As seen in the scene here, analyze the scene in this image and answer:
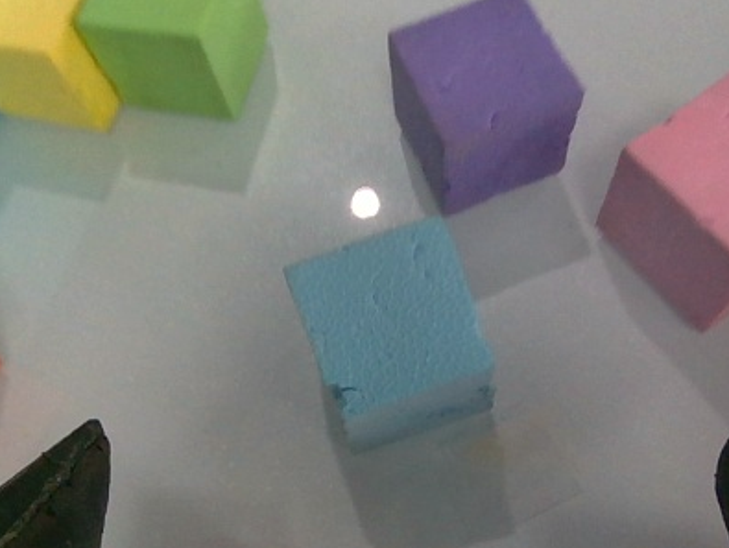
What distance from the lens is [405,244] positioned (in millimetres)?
253

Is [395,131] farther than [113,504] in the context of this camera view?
Yes

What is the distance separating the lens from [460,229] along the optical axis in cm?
32.6

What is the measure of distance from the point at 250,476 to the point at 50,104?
19.9cm

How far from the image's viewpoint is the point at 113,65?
0.339 m

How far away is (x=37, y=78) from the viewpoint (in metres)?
0.329

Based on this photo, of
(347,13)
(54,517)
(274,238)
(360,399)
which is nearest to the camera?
(54,517)

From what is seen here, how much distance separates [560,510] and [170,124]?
0.837ft

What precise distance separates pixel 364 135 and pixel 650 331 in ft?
0.515

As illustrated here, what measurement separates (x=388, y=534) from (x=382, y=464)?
2.6 cm

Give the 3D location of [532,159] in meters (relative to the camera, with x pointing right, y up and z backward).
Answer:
(0.070, 0.048, -0.309)

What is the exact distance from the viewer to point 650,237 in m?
0.282

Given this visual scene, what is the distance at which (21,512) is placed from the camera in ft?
0.254

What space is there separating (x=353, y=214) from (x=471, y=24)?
3.77 inches

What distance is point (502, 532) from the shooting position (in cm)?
26.8

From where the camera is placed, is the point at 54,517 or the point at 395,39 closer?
the point at 54,517

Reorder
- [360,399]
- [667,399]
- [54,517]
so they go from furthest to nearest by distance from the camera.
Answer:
[667,399] → [360,399] → [54,517]

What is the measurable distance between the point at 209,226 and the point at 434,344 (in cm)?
14.8

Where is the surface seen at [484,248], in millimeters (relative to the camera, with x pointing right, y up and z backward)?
(52, 11, -321)

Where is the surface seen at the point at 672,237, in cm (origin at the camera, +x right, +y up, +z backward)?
(11.3, 1.3, -27.0)

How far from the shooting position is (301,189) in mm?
345

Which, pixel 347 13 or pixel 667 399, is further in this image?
pixel 347 13

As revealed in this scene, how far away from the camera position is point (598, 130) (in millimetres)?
341
